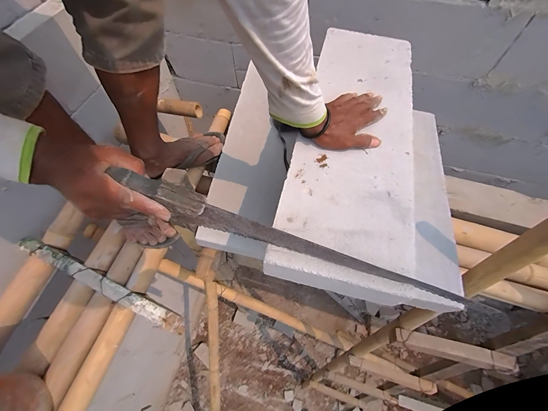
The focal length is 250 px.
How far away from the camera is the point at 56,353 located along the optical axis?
527mm

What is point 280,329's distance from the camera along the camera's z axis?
101.91 inches

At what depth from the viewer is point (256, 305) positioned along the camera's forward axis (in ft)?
4.384

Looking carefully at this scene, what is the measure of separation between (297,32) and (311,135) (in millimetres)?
157

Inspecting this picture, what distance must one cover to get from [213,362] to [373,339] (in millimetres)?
792

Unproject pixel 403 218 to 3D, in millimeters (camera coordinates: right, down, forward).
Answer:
(188, 18, 366)

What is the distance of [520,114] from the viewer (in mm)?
888

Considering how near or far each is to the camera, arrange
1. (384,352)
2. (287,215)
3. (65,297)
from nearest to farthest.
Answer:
(287,215)
(65,297)
(384,352)

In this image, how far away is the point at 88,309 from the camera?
571 millimetres

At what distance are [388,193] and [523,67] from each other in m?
0.824

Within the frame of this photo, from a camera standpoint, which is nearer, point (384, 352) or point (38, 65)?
point (38, 65)

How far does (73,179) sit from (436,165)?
0.825m

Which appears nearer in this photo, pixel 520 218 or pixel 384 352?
pixel 520 218

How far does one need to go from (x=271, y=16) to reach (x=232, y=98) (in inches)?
40.93

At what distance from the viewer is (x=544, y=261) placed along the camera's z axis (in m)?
0.724

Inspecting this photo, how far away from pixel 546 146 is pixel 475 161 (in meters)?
0.233

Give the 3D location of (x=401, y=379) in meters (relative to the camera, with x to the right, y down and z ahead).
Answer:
(0.595, 0.812, 1.177)

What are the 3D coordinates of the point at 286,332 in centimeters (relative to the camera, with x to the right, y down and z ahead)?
(12.4, 129.3, 256.5)

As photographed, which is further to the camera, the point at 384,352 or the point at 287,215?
the point at 384,352

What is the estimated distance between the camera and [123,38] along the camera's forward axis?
0.415 metres

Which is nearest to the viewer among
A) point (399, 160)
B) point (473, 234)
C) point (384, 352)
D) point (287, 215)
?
point (287, 215)

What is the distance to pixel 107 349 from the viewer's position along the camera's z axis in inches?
20.45

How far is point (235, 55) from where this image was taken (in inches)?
40.58
